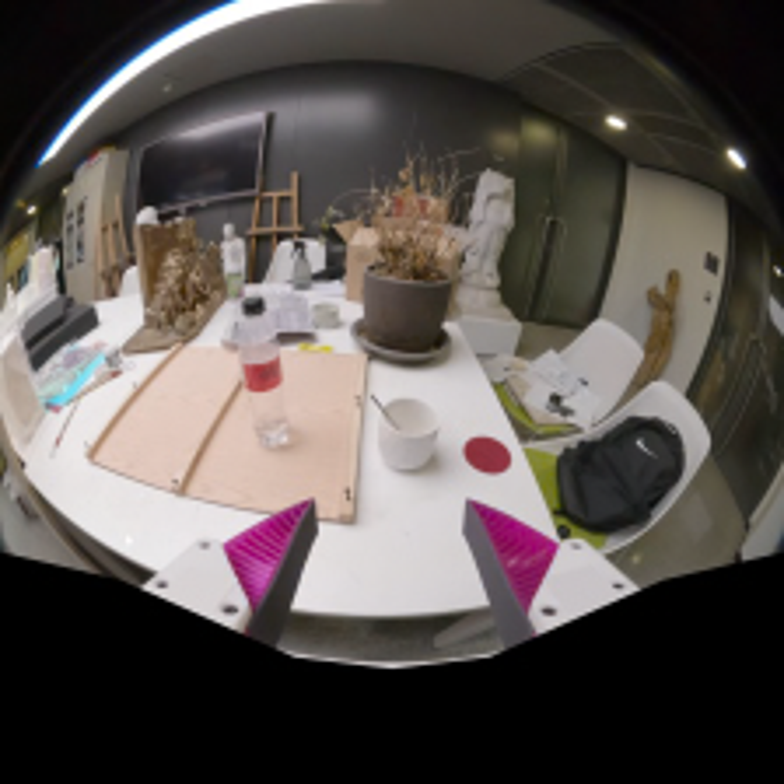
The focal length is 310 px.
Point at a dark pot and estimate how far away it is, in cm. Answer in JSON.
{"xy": [397, 313], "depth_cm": 68.7}
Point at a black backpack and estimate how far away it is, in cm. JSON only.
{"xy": [610, 484], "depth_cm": 68.7}
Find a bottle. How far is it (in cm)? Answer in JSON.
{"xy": [257, 337], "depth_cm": 36.9}
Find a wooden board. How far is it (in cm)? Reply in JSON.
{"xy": [190, 432], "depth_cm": 47.3}
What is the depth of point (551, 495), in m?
0.821
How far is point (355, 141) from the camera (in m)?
1.936
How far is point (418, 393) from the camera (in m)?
0.653
